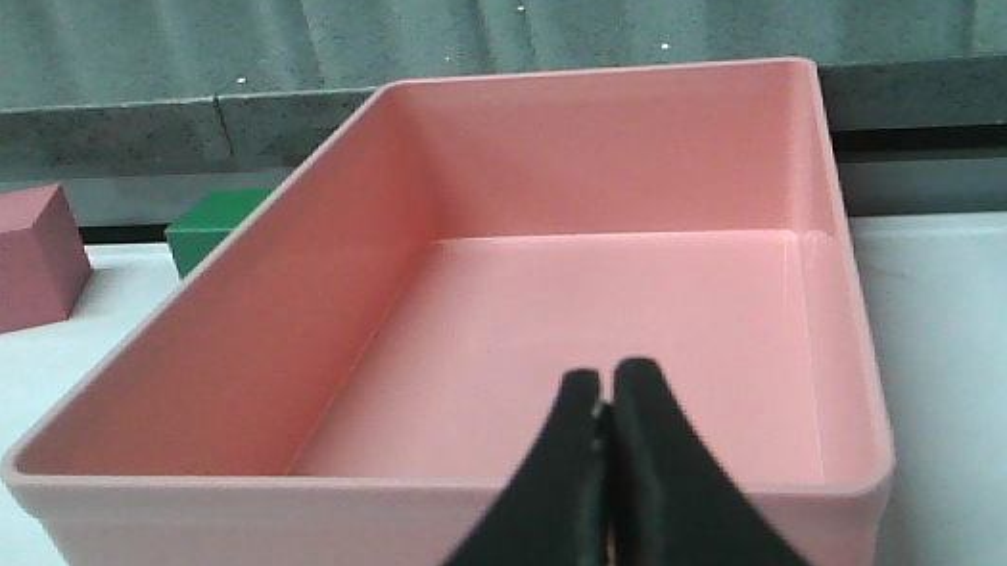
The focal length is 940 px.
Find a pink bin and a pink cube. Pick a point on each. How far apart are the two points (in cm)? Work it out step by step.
Pink bin: at (411, 309), depth ≈ 49.4 cm
Pink cube: at (41, 256), depth ≈ 51.8 cm
Difference across the image ≈ 20.7 cm
Depth difference = 51.8 - 49.4 = 2.4 cm
Distance = √(difference across the image² + depth difference²) = √(20.7² + 2.4²) = 20.8 cm
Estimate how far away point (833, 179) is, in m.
0.37
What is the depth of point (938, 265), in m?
0.49
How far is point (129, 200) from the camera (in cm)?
60.2
